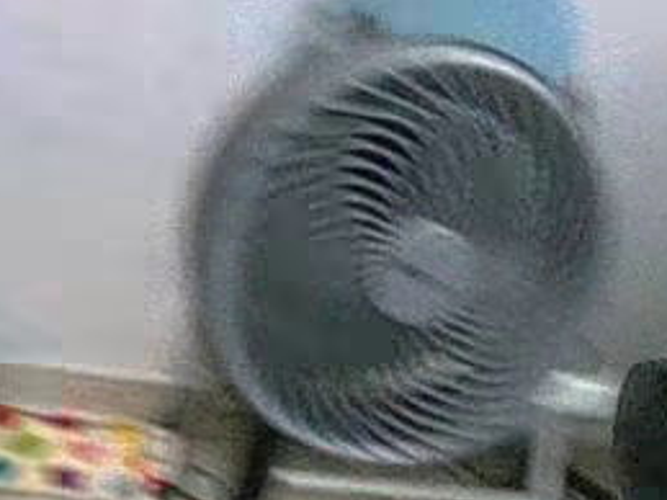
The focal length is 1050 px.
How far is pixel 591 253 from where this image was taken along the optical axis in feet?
2.16

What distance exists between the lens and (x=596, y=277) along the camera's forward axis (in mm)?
664

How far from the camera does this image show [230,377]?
0.61 meters

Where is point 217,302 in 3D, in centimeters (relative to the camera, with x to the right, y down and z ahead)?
(-6.5, 3.0, 58.8)

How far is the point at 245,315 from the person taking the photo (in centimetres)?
60.0

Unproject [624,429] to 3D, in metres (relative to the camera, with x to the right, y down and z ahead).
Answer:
(0.028, 0.017, 0.104)

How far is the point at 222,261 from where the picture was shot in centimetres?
58.1

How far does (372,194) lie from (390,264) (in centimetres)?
4.1

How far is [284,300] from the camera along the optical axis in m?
0.61

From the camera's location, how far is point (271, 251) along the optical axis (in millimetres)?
598

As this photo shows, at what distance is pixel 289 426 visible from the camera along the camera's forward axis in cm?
62.4

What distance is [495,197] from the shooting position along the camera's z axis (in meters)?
0.63

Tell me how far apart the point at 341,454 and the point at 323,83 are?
22.2cm

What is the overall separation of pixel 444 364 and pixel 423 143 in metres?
0.14

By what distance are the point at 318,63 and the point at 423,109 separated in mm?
65

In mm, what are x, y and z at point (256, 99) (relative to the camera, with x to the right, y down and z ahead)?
(-44, -84, 598)
